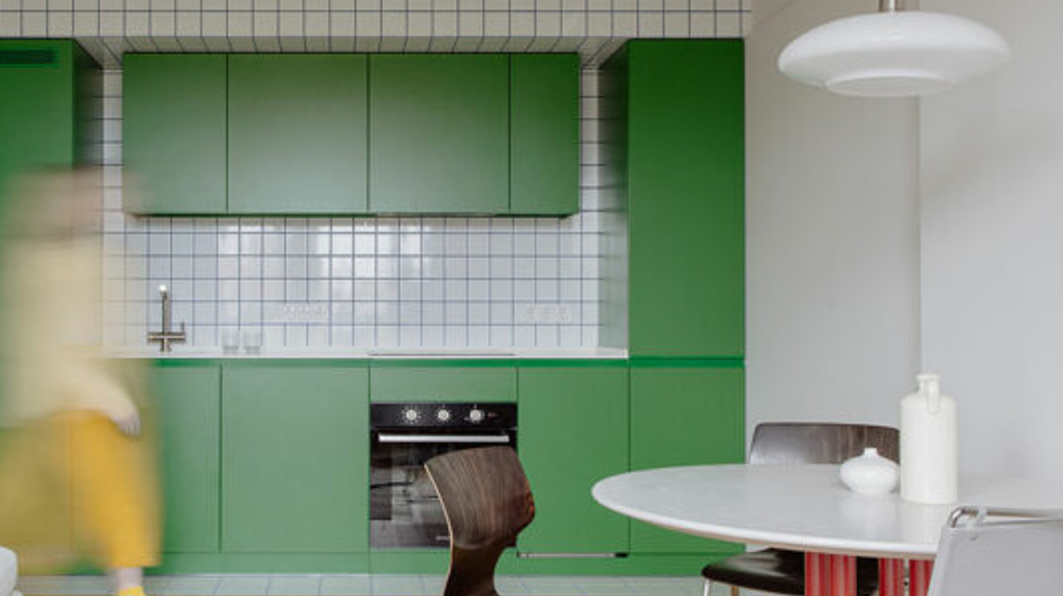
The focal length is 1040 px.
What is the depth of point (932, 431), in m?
1.95
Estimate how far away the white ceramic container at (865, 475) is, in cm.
200.0
